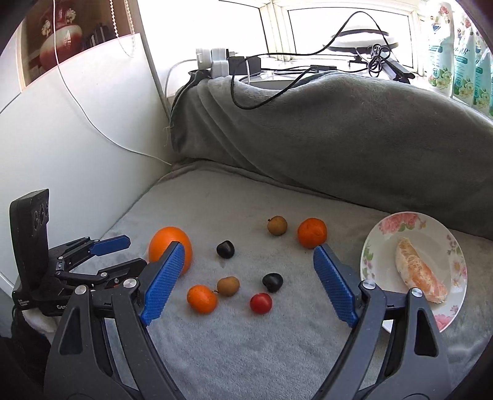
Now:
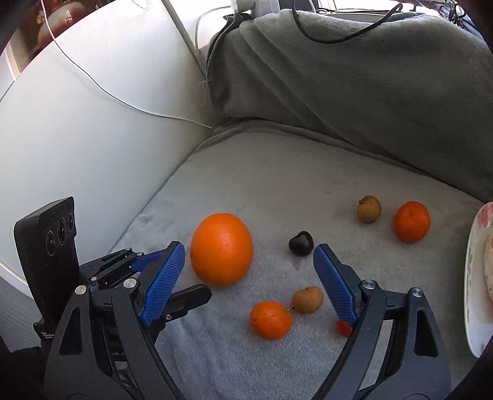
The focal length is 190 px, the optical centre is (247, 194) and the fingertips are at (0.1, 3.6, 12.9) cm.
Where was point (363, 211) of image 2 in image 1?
[271, 226]
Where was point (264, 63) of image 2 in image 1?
[211, 117]
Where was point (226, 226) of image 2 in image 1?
[174, 235]
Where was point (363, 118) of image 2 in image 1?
[280, 160]
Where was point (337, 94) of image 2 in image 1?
[259, 143]
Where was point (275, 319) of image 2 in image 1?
[205, 300]
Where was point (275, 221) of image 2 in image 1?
[210, 235]
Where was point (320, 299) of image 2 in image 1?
[237, 285]
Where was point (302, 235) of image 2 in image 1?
[225, 243]
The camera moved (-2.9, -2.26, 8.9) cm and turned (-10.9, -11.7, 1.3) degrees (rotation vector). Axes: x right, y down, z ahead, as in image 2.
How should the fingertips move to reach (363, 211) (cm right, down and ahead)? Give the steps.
Match in image 1: (271, 226)
Lens distortion: too large to triangulate
Depth ≈ 16.2 cm
Right of the camera ≈ 11.4 cm
Down from the camera ≈ 1.7 cm
Offset = (right, down, depth) - fingertips = (11.4, 1.7, 16.2) - (0.1, 3.6, 12.9) = (11.3, -1.9, 3.3) cm
Between the fingers? no
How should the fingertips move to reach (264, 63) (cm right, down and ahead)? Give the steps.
Match in image 1: (211, 117)
Lens distortion: too large to triangulate
Depth ≈ 22.1 cm
Right of the camera ≈ 2.4 cm
Down from the camera ≈ -18.5 cm
Offset = (right, down, depth) - fingertips = (2.4, -18.5, 22.1) - (0.1, 3.6, 12.9) = (2.3, -22.1, 9.2) cm
Between the fingers? no
